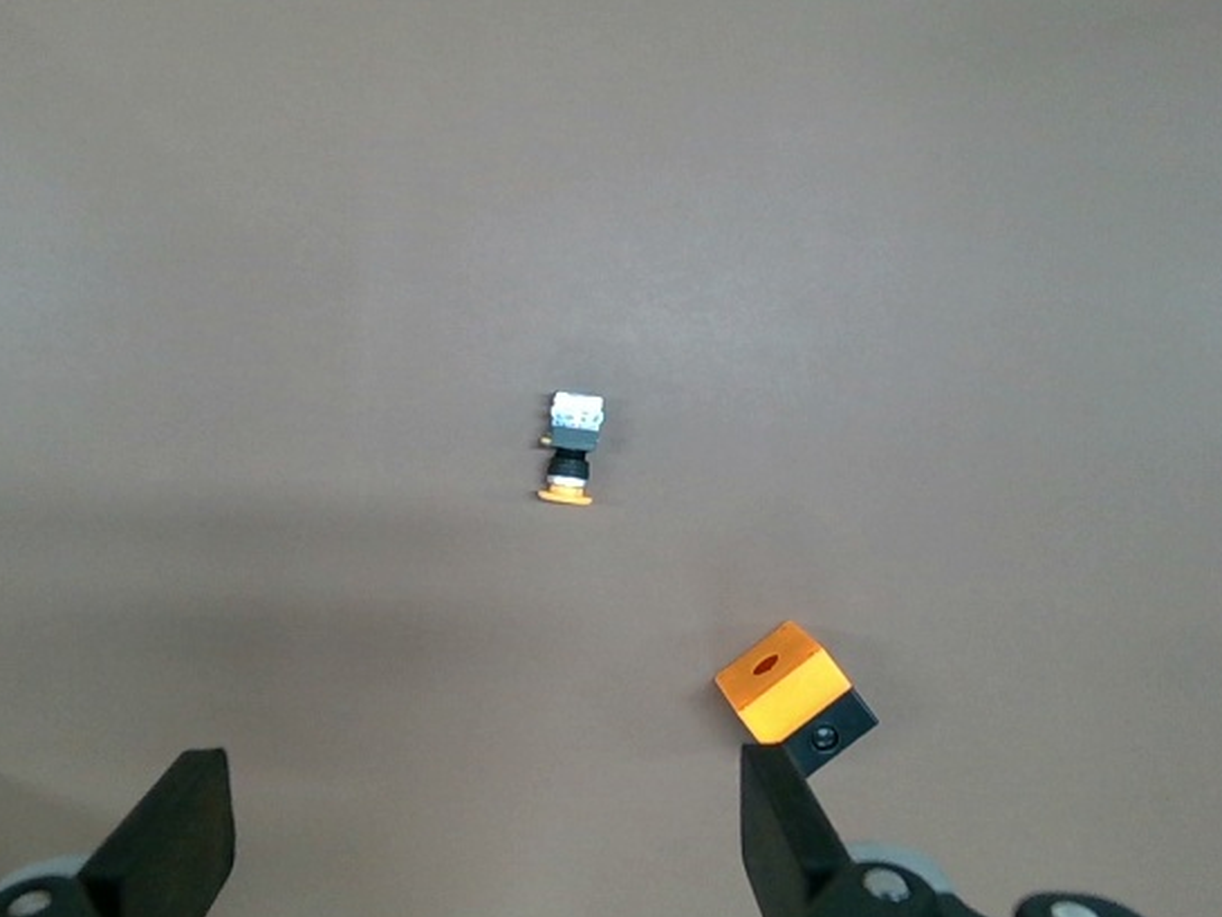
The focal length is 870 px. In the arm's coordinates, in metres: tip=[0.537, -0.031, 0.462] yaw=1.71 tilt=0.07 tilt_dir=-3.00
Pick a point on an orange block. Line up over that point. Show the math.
Orange block: pixel (785, 682)
Spot straight below the gripper: (523, 496)
Offset right in the picture: about 0.171 m
Offset up in the picture: about -0.117 m
Picture right, in the arm's axes = (cos(yaw), sin(yaw)) = (cos(1.71), sin(1.71)) = (-0.139, 0.990)
Picture up, in the arm's axes = (-sin(yaw), cos(yaw)) = (-0.990, -0.139)
Move = offset right * picture right + offset up * picture up = 0.171 * (-0.139, 0.990) + (-0.117) * (-0.990, -0.139) = (0.092, 0.186) m
New position = tip + move = (0.537, -0.031) + (0.092, 0.186) = (0.629, 0.155) m
Distance to move = sqrt(0.092^2 + 0.186^2) = 0.208 m
Lined up to begin with (within 0.02 m)? 0.208 >= 0.02, so no
